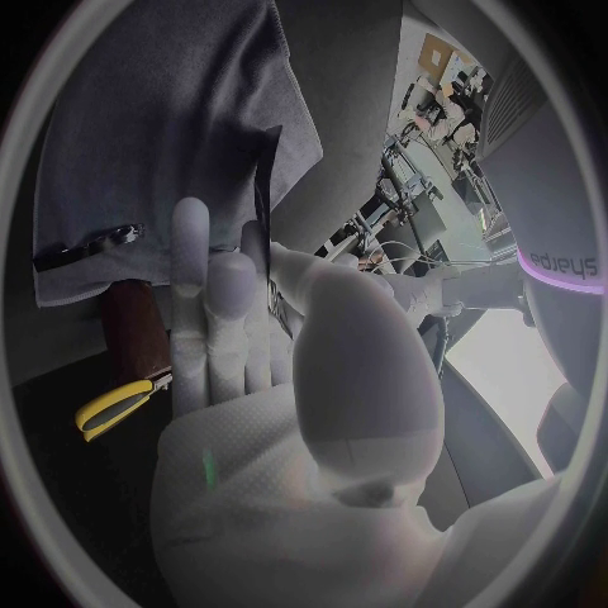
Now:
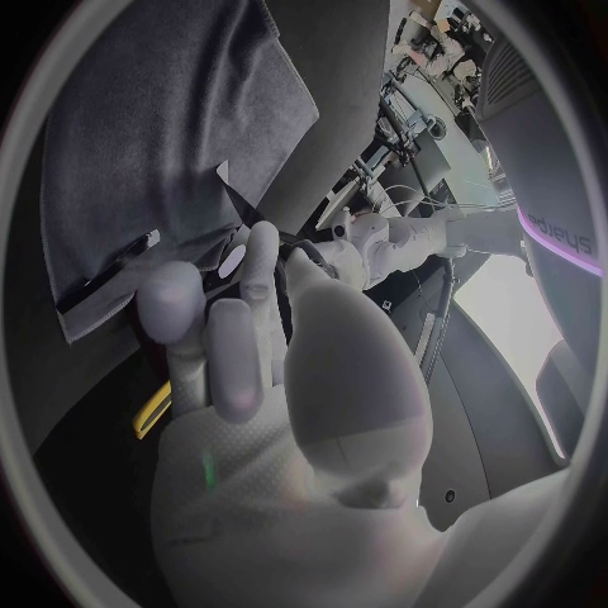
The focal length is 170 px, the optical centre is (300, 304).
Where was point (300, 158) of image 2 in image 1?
[301, 196]
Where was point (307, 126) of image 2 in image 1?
[310, 163]
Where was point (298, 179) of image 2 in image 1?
[297, 218]
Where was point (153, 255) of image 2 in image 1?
[135, 250]
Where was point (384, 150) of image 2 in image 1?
[384, 208]
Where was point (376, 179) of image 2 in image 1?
[374, 236]
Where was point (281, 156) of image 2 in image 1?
[282, 188]
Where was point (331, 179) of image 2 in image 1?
[330, 226]
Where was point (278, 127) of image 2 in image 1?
[280, 155]
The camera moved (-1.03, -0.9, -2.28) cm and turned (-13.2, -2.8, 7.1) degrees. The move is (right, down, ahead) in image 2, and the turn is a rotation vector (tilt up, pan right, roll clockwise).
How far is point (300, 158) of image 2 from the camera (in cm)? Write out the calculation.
Match in image 1: (301, 196)
Lens distortion: too large to triangulate
Depth by eye: about 29.3 cm
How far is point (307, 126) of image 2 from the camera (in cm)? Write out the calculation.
Match in image 1: (310, 163)
Lens distortion: too large to triangulate
Depth by eye: about 21.8 cm
